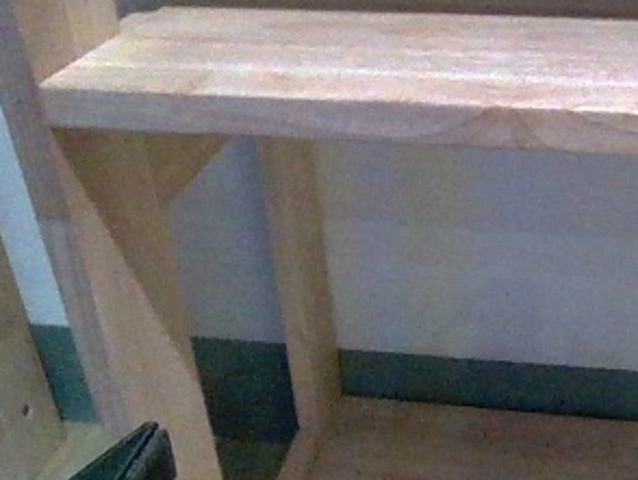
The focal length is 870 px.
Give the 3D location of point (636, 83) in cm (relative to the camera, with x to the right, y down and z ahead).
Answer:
(11.5, -5.7, 30.1)

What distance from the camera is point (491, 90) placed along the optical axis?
308 mm

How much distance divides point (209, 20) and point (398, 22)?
0.287 ft

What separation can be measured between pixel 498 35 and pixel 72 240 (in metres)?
0.198

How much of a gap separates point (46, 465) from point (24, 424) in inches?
2.33

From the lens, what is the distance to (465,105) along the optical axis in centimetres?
29.9

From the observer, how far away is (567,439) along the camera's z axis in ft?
2.309

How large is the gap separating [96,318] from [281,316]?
37.5 centimetres

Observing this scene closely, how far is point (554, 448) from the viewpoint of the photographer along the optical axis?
69.9 centimetres

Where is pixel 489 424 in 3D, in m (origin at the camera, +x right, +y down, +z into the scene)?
(0.147, 0.160, 0.731)

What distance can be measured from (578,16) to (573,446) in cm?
43.2

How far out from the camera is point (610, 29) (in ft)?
1.180

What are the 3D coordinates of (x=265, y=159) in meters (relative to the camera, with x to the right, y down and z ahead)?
(-0.036, -0.058, 0.647)

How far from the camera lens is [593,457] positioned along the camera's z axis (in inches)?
26.90

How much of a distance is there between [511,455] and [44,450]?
0.458m

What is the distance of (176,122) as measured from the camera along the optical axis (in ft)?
1.098

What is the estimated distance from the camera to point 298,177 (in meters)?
0.677

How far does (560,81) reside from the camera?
309 millimetres
